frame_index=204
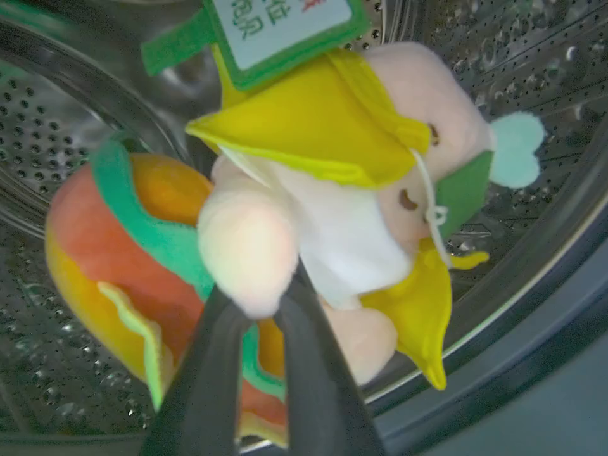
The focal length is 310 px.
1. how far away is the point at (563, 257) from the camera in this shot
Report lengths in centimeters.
15.6 cm
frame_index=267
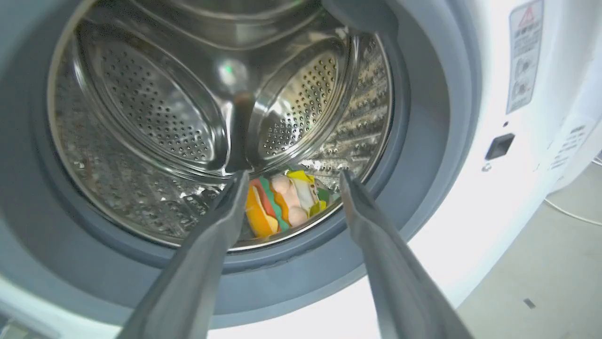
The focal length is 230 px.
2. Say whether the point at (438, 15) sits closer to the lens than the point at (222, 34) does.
Yes
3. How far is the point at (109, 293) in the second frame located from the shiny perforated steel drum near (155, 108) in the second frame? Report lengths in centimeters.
36.2 cm
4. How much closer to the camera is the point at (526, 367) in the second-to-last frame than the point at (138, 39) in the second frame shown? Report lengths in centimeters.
22.1 cm
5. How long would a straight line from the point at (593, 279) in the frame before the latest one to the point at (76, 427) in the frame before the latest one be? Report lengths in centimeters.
26.5 cm
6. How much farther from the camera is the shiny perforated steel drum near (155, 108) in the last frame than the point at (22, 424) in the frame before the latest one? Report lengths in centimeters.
30.5 cm
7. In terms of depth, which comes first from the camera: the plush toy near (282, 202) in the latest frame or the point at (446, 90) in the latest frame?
The point at (446, 90) in the latest frame
